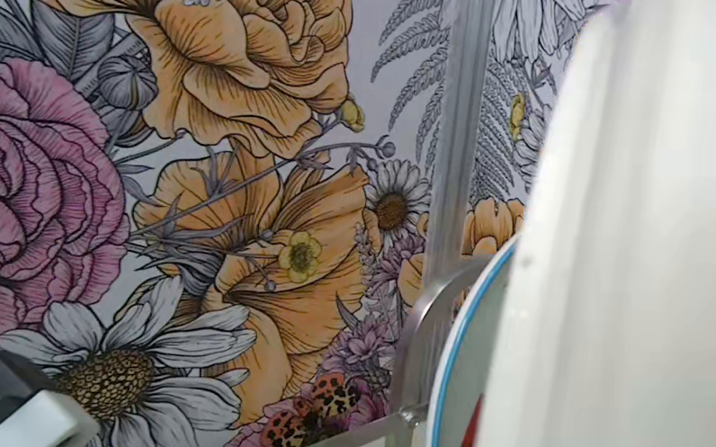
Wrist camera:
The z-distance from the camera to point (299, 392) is 88.6 cm.
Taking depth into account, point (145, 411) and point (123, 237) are 20.3 cm apart.
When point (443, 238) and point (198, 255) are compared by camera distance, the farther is point (443, 238).
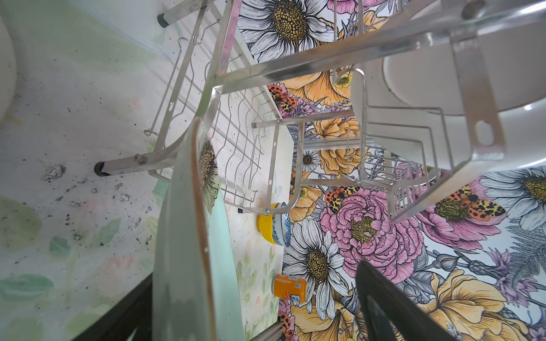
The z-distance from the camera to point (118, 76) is 23.9 cm.
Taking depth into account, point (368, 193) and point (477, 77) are 80.0 cm apart.
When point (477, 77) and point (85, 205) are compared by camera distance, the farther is point (85, 205).
